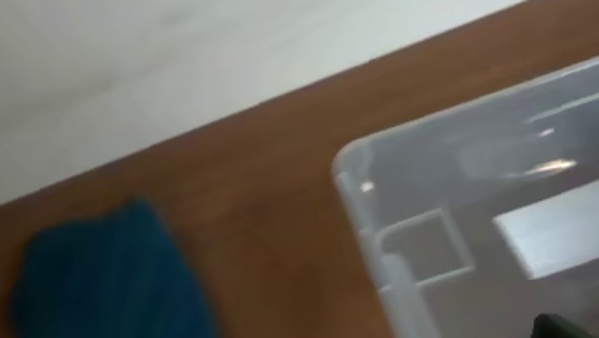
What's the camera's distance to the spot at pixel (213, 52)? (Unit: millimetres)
It's 664 millimetres away.

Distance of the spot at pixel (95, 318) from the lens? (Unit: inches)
The camera is 21.6 inches from the spot at pixel (95, 318).

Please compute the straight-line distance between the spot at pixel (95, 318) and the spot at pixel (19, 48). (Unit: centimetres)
My estimate is 30.3 centimetres.

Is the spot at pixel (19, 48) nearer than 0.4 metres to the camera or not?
No

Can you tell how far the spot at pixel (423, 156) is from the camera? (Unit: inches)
Maybe 20.0 inches.

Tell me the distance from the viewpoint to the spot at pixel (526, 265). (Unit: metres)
0.529 metres, roughly.

